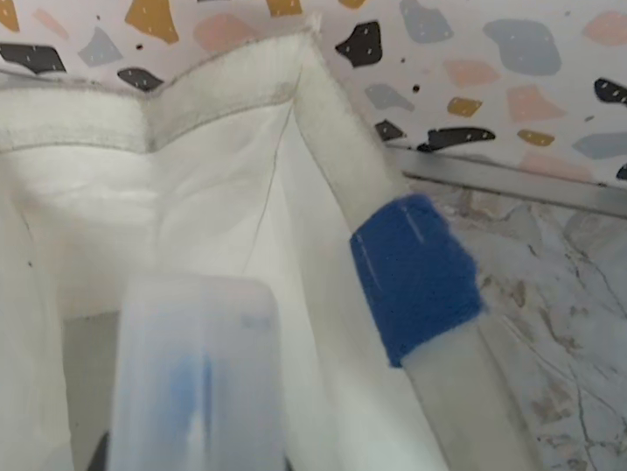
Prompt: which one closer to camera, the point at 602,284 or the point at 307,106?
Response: point at 307,106

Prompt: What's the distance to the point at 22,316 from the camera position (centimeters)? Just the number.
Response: 19.1

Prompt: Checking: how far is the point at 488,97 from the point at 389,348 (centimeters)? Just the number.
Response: 29.5

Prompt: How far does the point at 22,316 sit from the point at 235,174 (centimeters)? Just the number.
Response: 10.5

